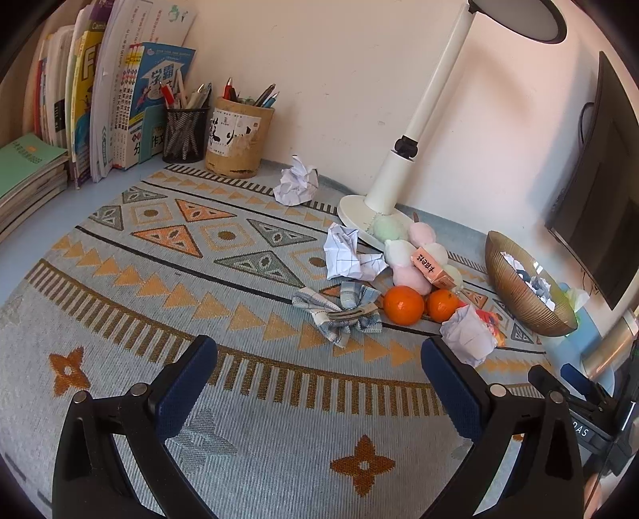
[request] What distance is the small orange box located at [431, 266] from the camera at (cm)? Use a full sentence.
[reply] The z-distance from the camera to the small orange box located at [431, 266] is 24.0 cm.
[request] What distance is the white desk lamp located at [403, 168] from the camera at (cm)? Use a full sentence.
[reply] The z-distance from the camera to the white desk lamp located at [403, 168] is 33.0 cm.
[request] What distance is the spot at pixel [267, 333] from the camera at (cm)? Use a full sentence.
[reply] The z-distance from the camera to the spot at pixel [267, 333] is 17.2 cm.
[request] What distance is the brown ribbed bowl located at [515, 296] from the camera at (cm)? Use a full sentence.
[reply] The z-distance from the camera to the brown ribbed bowl located at [515, 296] is 27.5 cm.
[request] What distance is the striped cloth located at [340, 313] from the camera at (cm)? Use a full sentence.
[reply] The z-distance from the camera to the striped cloth located at [340, 313] is 19.0 cm.
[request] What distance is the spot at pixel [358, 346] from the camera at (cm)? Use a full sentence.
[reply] The z-distance from the camera to the spot at pixel [358, 346] is 18.9 cm.
